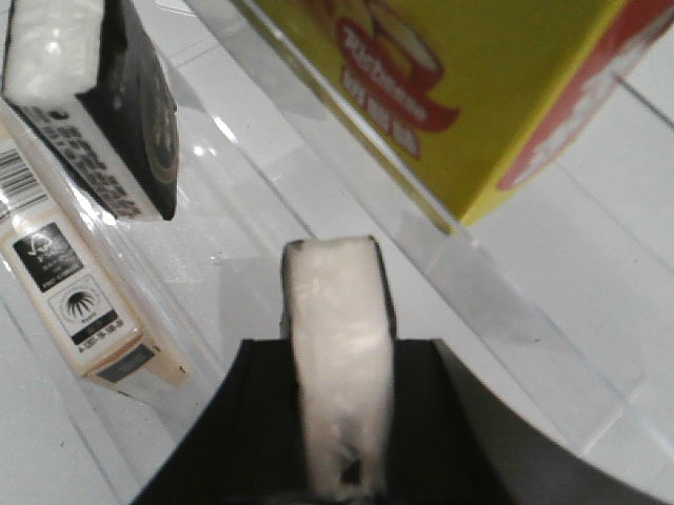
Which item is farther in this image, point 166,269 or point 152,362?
point 166,269

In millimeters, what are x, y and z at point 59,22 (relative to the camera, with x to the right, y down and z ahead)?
(-71, -56, 135)

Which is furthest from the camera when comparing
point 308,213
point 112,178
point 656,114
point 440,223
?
point 656,114

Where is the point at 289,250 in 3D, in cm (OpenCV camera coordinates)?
(-0.9, 0.2, 10.5)

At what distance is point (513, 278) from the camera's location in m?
0.28

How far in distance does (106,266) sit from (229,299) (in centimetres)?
9.3

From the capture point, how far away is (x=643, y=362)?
0.27 meters

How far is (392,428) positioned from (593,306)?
231mm

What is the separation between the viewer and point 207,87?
314 millimetres

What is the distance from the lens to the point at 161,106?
0.18m

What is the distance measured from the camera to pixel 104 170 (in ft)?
0.52

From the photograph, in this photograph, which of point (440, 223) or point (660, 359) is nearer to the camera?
point (440, 223)

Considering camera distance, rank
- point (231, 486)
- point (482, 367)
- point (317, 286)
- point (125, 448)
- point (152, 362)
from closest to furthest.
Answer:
point (231, 486)
point (317, 286)
point (152, 362)
point (125, 448)
point (482, 367)

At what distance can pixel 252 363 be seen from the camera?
0.342ft

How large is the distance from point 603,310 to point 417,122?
0.22 metres

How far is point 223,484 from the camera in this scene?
75 millimetres

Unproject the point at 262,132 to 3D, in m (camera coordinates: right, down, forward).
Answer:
(-0.042, -0.064, 0.305)

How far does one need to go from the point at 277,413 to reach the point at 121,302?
100 millimetres

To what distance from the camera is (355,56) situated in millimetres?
111

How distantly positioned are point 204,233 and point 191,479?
0.693 ft

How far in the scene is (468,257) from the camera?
0.14m
